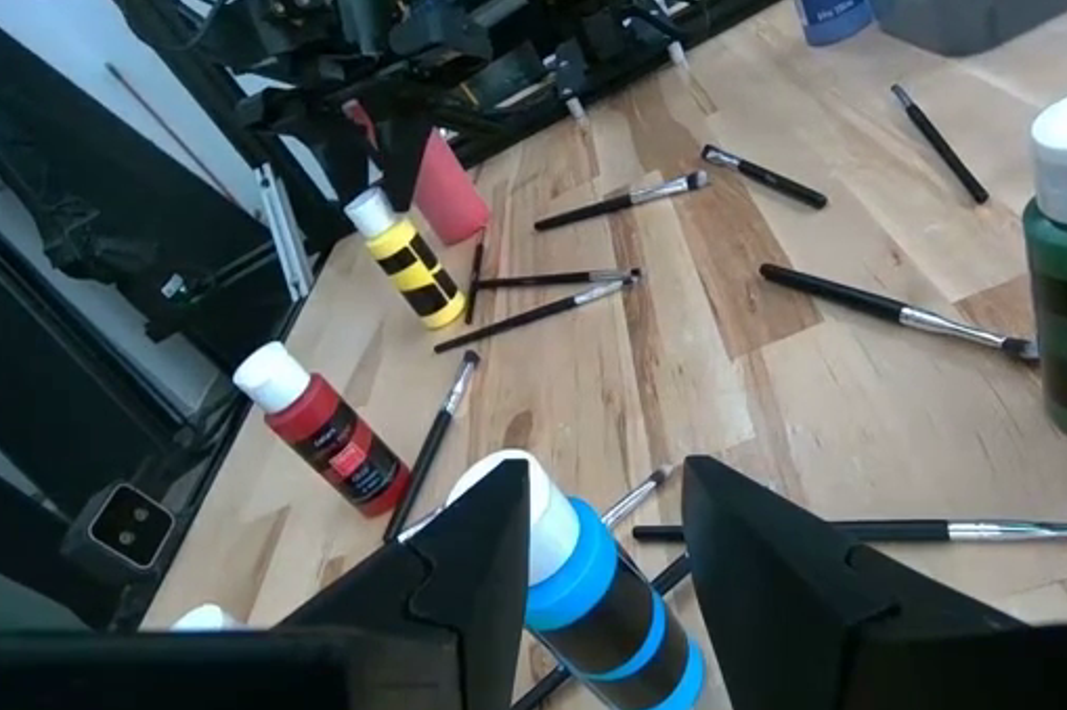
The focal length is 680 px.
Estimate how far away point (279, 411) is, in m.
0.313
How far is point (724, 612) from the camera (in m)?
0.086
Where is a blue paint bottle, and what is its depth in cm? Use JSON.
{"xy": [602, 618], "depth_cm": 16.9}
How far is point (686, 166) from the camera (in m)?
0.472
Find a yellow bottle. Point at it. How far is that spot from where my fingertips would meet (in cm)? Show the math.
Where the fingertips would meet: pixel (618, 480), depth: about 10.9 cm
Yellow bottle: pixel (405, 258), depth: about 44.7 cm
Ahead = object depth - fingertip depth = 44.7 - 10.9 = 33.8 cm
Right of the fingertips: about -10.7 cm
Down from the fingertips: about -8.9 cm
Distance = sqrt(ahead^2 + right^2 + down^2) = sqrt(33.8^2 + (-10.7)^2 + (-8.9)^2) = 36.6 cm
